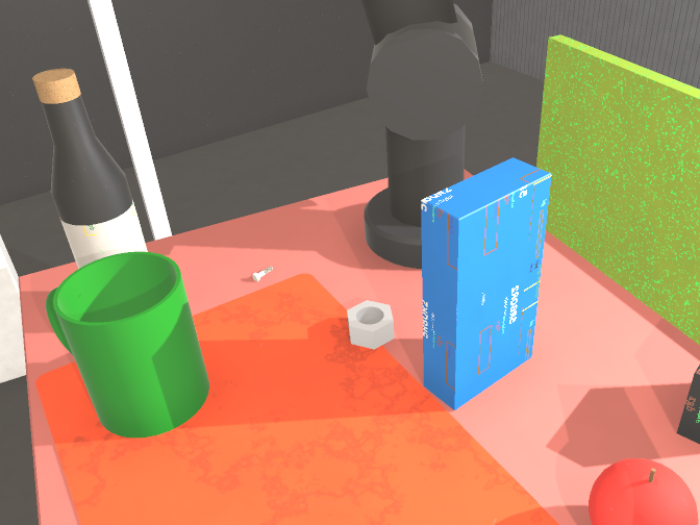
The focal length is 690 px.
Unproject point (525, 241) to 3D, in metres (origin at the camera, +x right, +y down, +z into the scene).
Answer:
(0.127, -0.015, 0.490)

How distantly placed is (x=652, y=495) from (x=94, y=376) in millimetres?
379

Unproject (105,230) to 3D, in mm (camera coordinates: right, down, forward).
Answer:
(-203, -26, 584)

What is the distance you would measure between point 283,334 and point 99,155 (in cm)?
21.5

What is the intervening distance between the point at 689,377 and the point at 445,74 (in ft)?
1.051

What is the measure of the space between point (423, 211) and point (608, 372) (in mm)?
224

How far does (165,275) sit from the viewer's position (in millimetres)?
544

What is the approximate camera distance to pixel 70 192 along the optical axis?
0.563 metres

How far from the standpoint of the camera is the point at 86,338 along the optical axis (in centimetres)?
47.9

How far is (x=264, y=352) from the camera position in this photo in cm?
60.3

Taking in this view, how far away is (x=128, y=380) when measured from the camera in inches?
19.67

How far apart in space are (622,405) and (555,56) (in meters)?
0.505

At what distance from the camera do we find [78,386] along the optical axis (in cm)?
58.5

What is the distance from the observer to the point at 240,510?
0.472m

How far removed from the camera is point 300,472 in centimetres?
49.4

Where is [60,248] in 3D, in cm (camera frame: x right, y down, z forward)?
(-105.5, -5.1, 257.6)

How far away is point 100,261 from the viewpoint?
1.758ft
